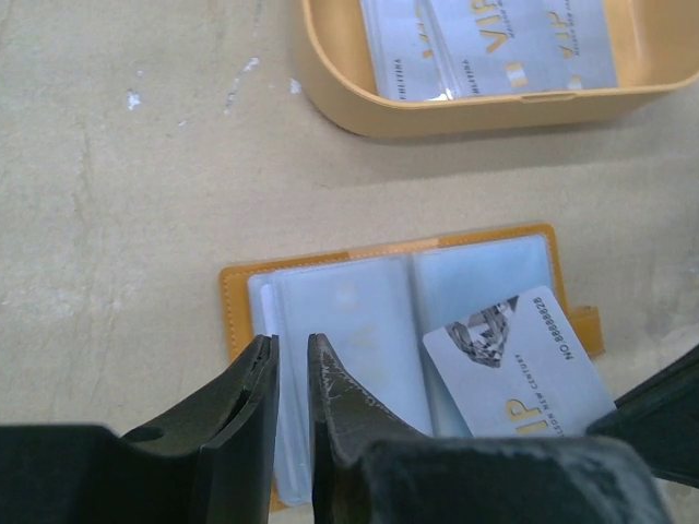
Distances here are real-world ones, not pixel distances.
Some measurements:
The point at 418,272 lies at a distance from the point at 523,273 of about 4.9 centimeters.
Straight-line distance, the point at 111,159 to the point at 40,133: 3.0 centimeters.
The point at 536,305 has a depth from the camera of 17.7 centimeters.
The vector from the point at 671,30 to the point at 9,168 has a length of 30.8 centimeters.
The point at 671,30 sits 23.6 centimeters from the camera.
